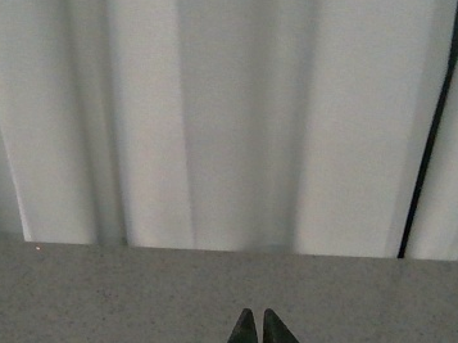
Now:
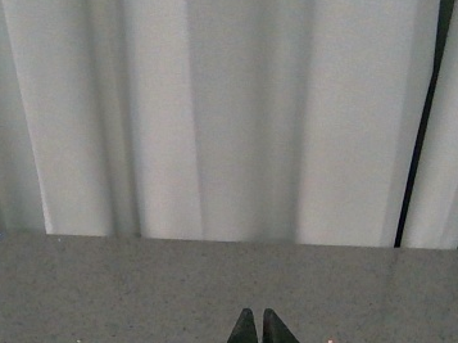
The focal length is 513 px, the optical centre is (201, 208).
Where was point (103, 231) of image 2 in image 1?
[86, 239]
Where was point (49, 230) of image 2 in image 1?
[27, 237]
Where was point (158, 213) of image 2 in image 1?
[145, 220]
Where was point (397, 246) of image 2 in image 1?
[401, 257]
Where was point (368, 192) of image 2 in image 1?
[373, 200]
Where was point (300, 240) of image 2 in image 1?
[298, 251]
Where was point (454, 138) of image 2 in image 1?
out of view
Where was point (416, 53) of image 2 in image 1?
[431, 52]
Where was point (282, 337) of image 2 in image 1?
on the gripper
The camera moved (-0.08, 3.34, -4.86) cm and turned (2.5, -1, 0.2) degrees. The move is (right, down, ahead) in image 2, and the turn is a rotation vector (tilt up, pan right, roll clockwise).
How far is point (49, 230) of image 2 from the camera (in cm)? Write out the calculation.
In image 1: (27, 237)
Lens distortion: small
With the camera's turn undone = (27, 237) rotated by (-2.5, 1, -0.2) degrees = (36, 260)
Shift in y = 260 - 230 = 30 px
Pixels from centre = 260 - 208 = 52 px
Depth = (focal length * move down - pixels from centre * move ahead) / shift = (513 * 3.34 - 52 * (-4.86)) / 30 = (1713.42 - (-252.72)) / 30 = 1966.14 / 30 = 65.5 cm
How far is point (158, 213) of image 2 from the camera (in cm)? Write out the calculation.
In image 1: (145, 220)
Lens distortion: small
With the camera's turn undone = (145, 220) rotated by (-2.5, 1, -0.2) degrees = (154, 243)
Shift in y = 243 - 213 = 30 px
Pixels from centre = 243 - 208 = 35 px
Depth = (focal length * move down - pixels from centre * move ahead) / shift = (513 * 3.34 - 35 * (-4.86)) / 30 = (1713.42 - (-170.1)) / 30 = 1883.52 / 30 = 62.8 cm
